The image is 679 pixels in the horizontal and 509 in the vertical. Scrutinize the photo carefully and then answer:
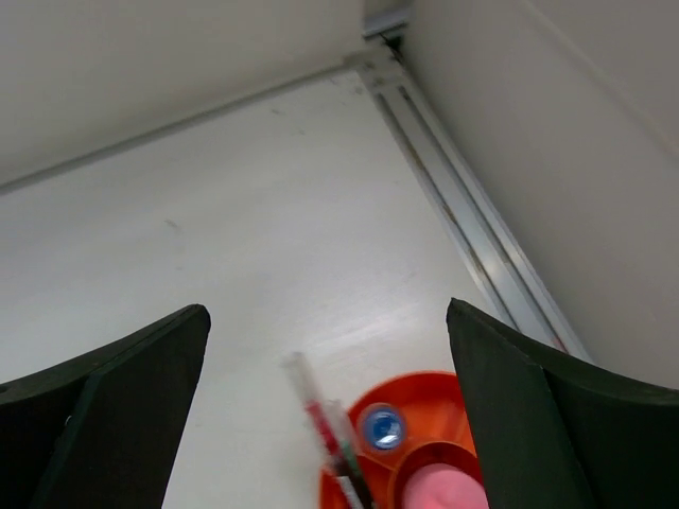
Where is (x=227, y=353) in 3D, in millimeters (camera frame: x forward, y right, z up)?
(387, -106, -89)

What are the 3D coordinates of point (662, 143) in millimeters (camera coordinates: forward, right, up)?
(267, 207, 74)

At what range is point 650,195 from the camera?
0.289 meters

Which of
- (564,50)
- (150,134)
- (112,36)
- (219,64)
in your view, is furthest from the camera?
(150,134)

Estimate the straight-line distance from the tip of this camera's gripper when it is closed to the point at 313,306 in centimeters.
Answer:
25.2

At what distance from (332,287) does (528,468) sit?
0.323m

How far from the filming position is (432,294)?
15.60 inches

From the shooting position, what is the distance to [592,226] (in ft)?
1.141

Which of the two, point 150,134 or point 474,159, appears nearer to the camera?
point 474,159

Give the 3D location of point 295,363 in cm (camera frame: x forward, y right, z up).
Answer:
(38.0, -4.2, -9.6)

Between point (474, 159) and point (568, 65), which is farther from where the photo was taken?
point (474, 159)

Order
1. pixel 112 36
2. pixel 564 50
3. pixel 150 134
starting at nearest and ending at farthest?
pixel 564 50
pixel 112 36
pixel 150 134

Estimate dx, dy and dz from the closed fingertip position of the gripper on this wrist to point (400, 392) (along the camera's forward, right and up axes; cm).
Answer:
(14.2, 4.6, -7.5)

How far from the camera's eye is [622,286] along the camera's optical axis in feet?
1.110

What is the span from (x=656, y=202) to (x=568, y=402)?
288mm

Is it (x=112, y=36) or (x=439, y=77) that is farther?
(x=439, y=77)

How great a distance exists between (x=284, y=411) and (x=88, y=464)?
0.300 metres

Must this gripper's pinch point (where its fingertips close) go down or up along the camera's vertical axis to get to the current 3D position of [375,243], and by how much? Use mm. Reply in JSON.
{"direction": "up", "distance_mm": 33}

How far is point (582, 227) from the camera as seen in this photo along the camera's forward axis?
0.358 metres

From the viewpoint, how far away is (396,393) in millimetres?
290

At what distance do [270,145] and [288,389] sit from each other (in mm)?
267

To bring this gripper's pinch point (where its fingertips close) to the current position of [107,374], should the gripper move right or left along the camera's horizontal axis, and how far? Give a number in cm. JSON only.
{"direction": "left", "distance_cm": 4.3}

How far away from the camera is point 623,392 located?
6.7 centimetres

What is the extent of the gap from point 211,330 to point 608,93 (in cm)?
37.7

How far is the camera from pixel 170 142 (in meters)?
0.486

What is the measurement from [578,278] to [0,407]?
0.417m

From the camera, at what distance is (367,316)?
39.2 cm
